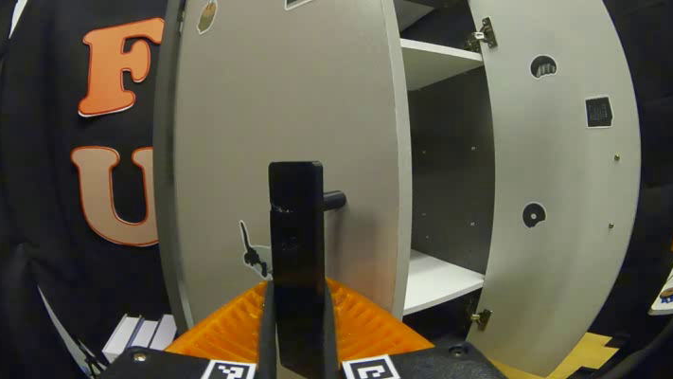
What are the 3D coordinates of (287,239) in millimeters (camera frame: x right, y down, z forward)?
(-20, 25, 127)

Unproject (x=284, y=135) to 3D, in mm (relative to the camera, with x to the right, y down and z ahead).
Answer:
(-27, -31, 152)

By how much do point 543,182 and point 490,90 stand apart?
111 millimetres

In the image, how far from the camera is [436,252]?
373 mm

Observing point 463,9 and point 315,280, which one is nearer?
point 315,280

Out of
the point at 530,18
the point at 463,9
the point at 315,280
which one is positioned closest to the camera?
the point at 315,280

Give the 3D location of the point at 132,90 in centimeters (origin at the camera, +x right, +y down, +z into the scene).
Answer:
(-31.8, -16.4, 37.2)

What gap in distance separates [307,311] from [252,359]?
4.9 cm

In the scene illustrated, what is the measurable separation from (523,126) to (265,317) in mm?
248

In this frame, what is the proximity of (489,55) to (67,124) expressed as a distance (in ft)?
1.97

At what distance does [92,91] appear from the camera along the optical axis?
0.34m

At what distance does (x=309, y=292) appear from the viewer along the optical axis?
0.428 feet

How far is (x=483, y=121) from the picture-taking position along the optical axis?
0.27 meters

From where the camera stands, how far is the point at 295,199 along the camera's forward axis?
125 mm

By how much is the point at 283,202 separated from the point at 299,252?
0.086 feet

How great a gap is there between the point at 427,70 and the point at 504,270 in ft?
0.79

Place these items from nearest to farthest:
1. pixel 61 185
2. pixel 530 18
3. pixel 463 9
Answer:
pixel 530 18, pixel 463 9, pixel 61 185

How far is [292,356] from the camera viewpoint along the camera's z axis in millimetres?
132

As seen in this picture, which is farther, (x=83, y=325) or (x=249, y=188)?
(x=83, y=325)

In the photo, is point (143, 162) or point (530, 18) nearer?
point (530, 18)

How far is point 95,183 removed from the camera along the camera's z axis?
14.85 inches

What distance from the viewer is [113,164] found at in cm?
38.2

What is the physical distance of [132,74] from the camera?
0.36m
